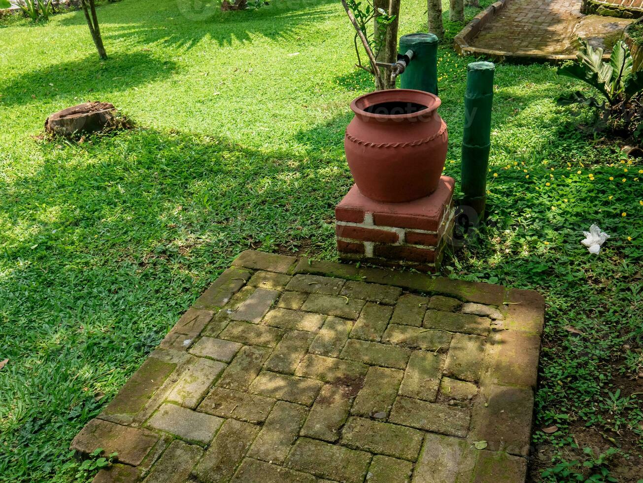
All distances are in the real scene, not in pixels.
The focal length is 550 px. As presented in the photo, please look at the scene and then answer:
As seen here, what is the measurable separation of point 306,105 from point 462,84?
6.62ft

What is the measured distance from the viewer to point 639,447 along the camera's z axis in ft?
7.79

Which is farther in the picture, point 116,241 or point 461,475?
point 116,241

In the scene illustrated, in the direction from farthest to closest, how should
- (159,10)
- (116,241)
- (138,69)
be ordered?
(159,10)
(138,69)
(116,241)

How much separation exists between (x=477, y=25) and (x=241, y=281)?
25.0 ft

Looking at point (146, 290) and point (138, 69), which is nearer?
point (146, 290)

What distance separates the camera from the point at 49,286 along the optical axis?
392cm

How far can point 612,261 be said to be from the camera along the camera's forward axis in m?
3.54

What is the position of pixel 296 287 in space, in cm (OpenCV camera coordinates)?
(-16, 30, 353)

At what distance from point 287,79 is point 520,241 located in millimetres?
5125

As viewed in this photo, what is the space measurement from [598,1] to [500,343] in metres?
9.39

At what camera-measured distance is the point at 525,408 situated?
251cm

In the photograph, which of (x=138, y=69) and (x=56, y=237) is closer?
(x=56, y=237)

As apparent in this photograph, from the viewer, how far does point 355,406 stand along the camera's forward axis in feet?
8.57

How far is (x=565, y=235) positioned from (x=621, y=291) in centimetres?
63

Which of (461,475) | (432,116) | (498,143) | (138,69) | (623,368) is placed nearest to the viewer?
(461,475)

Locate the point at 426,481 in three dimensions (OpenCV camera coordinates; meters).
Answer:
(0.43, 0.98, 2.24)

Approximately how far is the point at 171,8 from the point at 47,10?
348cm

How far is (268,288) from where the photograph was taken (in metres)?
3.54

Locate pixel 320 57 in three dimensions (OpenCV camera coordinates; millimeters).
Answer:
(-16, -2984, 8867)

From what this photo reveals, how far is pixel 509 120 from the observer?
18.7 ft

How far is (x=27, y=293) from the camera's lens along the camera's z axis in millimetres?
3826

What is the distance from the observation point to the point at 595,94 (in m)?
5.53
